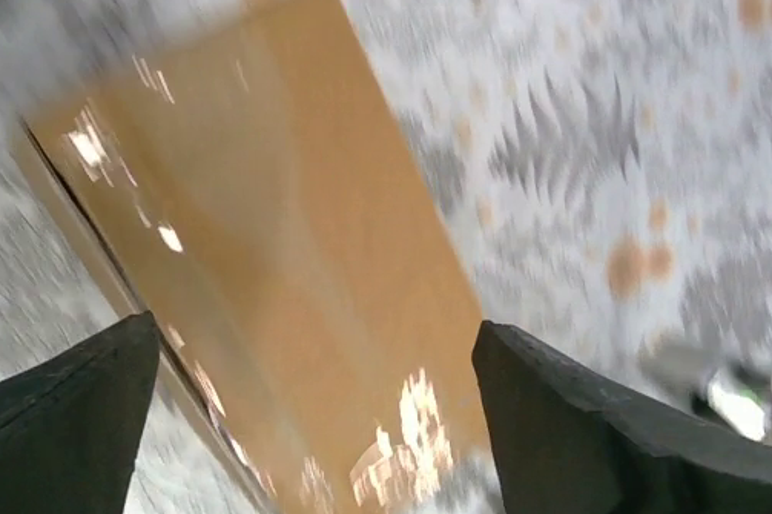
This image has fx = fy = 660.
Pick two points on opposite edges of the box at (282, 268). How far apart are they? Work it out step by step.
True span ≈ 18.7 cm
Edges: (163, 51), (411, 502)
Apparent span = sqrt((411 - 163)^2 + (502 - 51)^2) = 515 px
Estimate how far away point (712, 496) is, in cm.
6.1
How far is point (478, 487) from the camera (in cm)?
48.3
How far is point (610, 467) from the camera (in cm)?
8.2
